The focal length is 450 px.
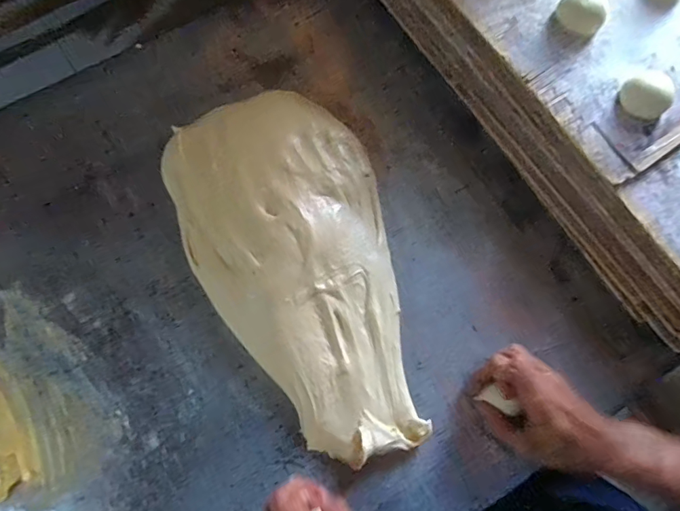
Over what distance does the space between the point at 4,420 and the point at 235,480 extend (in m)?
0.22

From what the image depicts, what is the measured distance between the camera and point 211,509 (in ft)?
1.38

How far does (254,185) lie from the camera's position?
0.45 m

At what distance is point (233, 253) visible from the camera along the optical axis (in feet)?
1.46

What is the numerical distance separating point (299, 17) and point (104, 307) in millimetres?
415

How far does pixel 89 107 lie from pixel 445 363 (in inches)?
19.66

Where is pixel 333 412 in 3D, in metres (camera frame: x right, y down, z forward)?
(-0.006, 0.148, 0.430)

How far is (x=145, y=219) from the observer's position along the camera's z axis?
19.32 inches

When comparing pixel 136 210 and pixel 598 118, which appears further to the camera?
pixel 136 210

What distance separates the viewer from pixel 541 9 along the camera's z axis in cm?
45.9

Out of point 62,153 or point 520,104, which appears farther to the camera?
point 62,153

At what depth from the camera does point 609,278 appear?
48.3 cm

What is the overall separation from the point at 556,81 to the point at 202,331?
0.42 meters

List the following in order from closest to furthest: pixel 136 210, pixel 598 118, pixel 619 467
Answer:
pixel 619 467, pixel 598 118, pixel 136 210

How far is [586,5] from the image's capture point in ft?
1.44

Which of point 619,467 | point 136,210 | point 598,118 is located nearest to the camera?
point 619,467

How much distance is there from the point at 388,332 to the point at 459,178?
0.20 meters

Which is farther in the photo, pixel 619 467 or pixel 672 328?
pixel 672 328

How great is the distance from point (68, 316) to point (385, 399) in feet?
1.06

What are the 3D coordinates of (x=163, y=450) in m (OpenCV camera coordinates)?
(-0.167, 0.185, 0.431)

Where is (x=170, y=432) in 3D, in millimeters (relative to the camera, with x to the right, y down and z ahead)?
(-162, 169, 436)

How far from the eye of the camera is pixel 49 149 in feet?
1.70

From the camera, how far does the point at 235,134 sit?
0.47m
